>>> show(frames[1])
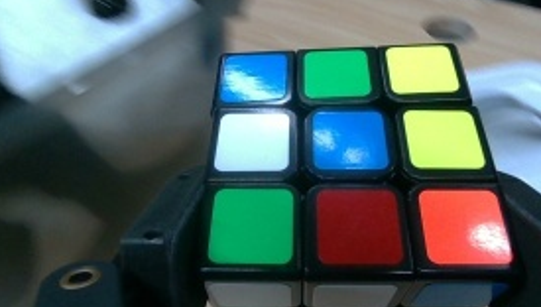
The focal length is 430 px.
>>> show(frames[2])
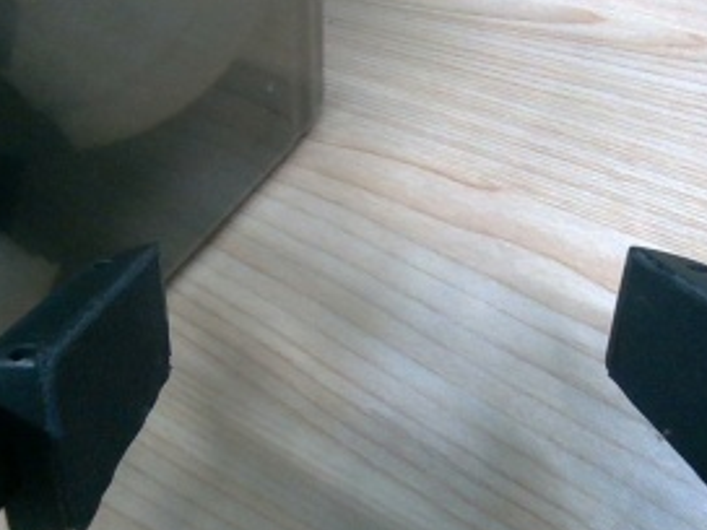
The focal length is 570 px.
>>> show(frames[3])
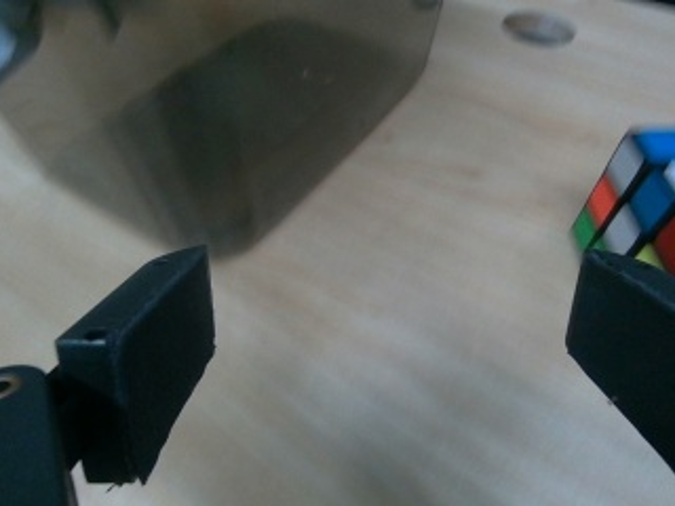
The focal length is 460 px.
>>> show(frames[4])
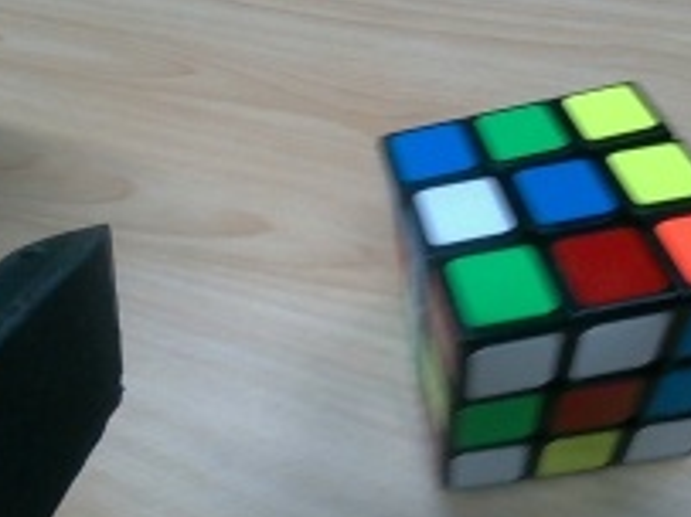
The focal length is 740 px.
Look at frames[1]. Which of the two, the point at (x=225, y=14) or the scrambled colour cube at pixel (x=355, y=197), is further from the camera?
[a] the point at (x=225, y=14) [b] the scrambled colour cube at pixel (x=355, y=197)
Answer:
[a] the point at (x=225, y=14)
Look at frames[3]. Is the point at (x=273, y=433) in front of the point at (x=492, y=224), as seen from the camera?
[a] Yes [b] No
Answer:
[a] Yes
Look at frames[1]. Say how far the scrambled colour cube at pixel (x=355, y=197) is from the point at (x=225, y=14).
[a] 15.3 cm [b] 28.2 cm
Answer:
[a] 15.3 cm
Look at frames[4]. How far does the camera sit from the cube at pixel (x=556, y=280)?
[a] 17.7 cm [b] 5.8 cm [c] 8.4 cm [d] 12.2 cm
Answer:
[d] 12.2 cm
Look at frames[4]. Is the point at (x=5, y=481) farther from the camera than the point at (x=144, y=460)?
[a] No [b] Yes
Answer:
[a] No
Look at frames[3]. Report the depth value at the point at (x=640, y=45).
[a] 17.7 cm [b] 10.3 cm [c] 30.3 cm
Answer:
[c] 30.3 cm
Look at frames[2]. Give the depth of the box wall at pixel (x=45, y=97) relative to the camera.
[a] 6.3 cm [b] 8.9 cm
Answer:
[b] 8.9 cm
